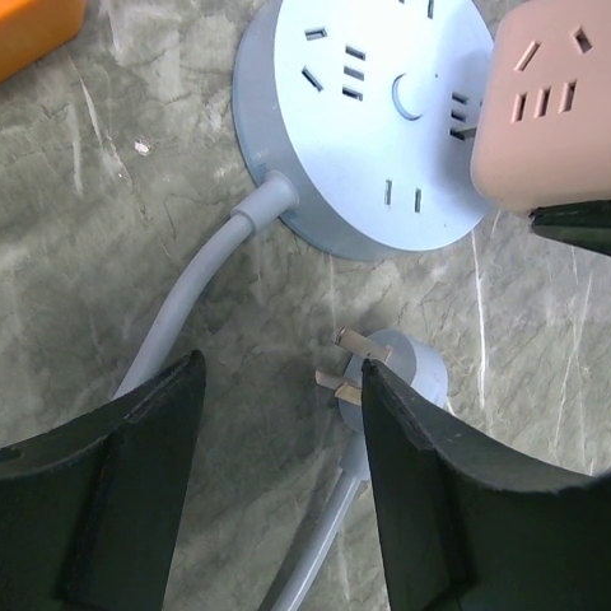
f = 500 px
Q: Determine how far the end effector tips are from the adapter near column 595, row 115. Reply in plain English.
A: Straight-line range from the fingertips to the adapter near column 595, row 115: 10.3 centimetres.
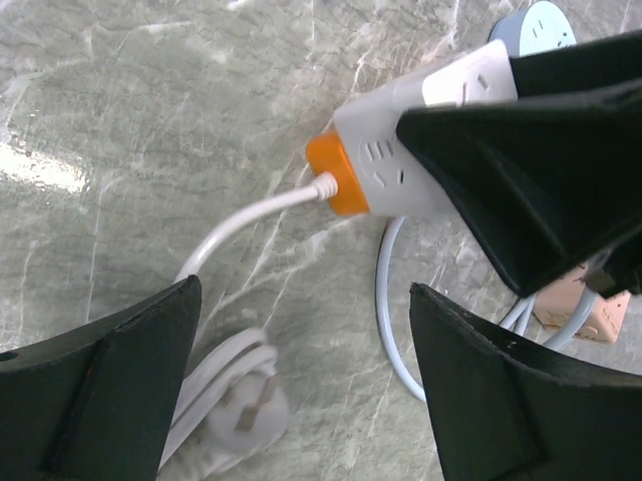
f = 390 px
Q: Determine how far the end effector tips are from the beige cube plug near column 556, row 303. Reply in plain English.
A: Straight-line range from the fingertips to the beige cube plug near column 556, row 303: 28.2 centimetres.
